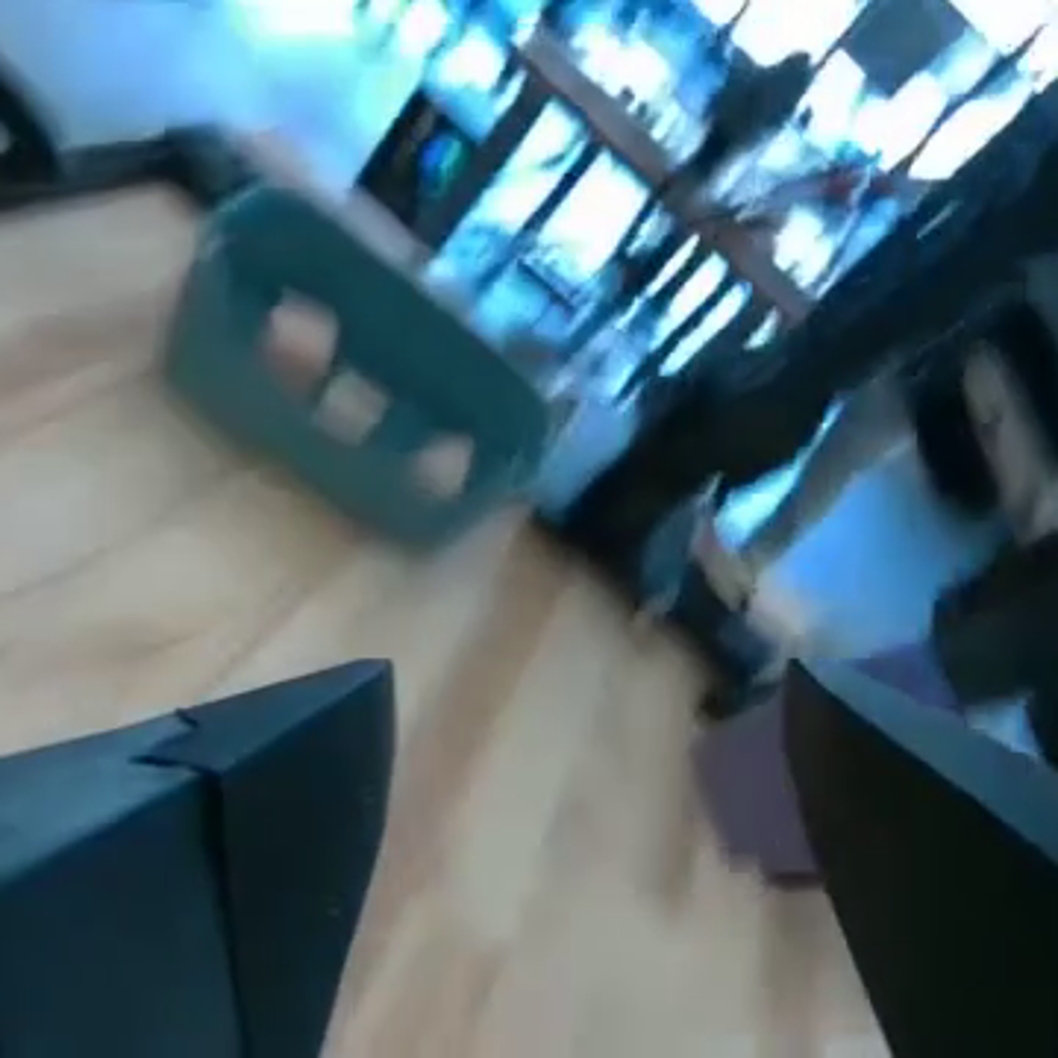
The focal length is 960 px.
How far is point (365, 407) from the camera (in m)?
0.52
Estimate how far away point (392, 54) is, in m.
3.93
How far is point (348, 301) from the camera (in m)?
0.55
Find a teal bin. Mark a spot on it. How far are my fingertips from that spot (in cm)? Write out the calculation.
Where the fingertips would meet: pixel (591, 705), depth ≈ 11.0 cm
Teal bin: pixel (280, 251), depth ≈ 53.2 cm
Forward = object depth - fingertip depth = 53.2 - 11.0 = 42.2 cm
Right of the fingertips ≈ -13.5 cm
Down from the fingertips ≈ -18.0 cm
Straight-line distance = √(forward² + right² + down²) = √(42.2² + (-13.5)² + (-18.0)²) = 47.8 cm
